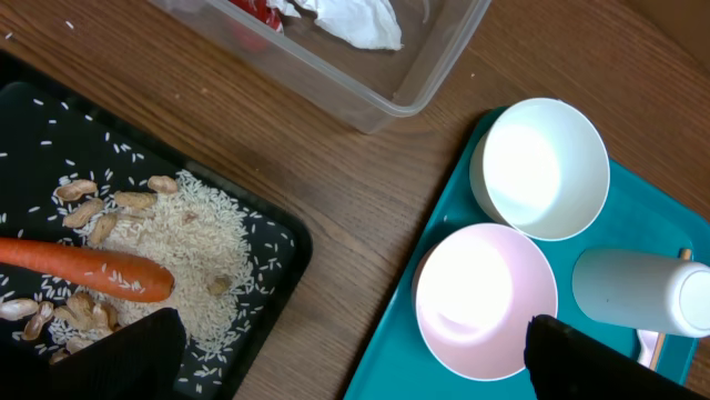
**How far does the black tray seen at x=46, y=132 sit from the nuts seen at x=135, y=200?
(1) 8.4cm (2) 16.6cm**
1

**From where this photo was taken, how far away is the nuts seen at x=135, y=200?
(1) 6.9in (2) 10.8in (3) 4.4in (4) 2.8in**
2

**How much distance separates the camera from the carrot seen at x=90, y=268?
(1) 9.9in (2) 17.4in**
1

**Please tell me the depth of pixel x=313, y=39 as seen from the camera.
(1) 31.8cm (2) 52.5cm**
1

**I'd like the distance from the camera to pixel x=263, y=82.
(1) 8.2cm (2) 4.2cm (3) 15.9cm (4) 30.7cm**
4

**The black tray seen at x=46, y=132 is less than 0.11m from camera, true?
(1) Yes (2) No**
2

